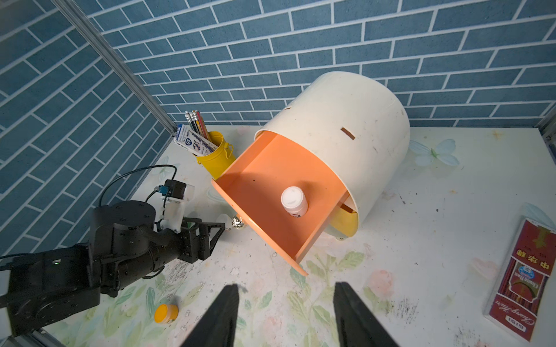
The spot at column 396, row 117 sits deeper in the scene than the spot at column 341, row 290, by 8.5 inches.
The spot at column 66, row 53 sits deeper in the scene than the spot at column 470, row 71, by 4.8 inches.
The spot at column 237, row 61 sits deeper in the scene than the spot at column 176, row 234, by 7.7 inches.
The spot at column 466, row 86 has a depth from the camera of 18.1 inches.
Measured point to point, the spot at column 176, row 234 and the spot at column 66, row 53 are 24.9 inches apart.
